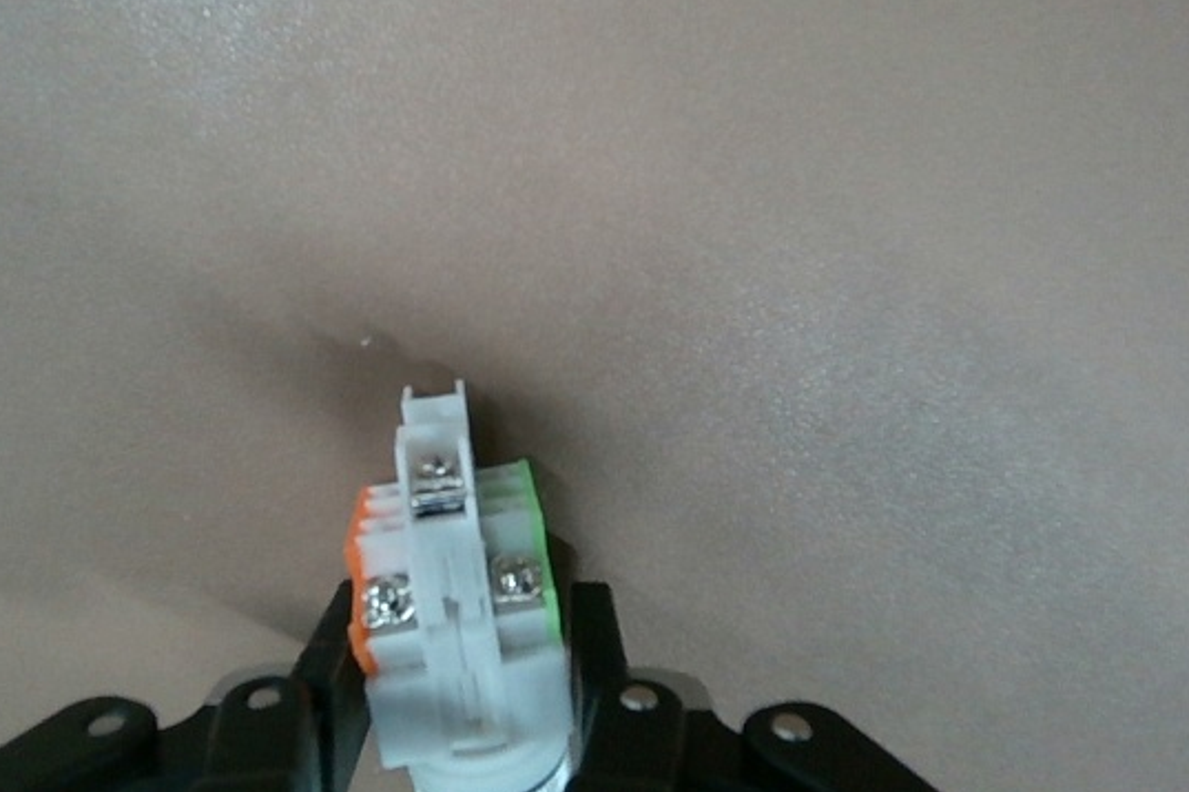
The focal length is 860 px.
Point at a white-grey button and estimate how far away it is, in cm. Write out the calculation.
Location: (455, 574)
Endpoints: (351, 633), (557, 591)
Size in the image = sqrt((557 - 351)^2 + (633 - 591)^2) = 210 px
True size ≈ 3.1 cm
Distance from the camera = focal length * true size / size in the image = 860 * 3.1 / 210 = 12.7 cm
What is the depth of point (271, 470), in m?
0.155
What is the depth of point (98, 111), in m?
0.141
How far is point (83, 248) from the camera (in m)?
0.145
